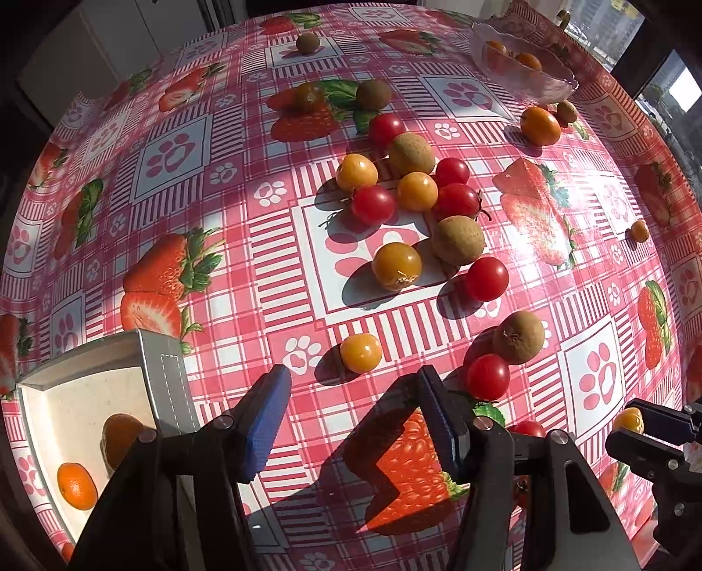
camera depth of pixel <517, 334>	11.0 centimeters
distance from pixel <348, 98> to pixel <170, 296>	19.0 centimeters
sensor-to-pixel <409, 327> distance	13.2 centimeters
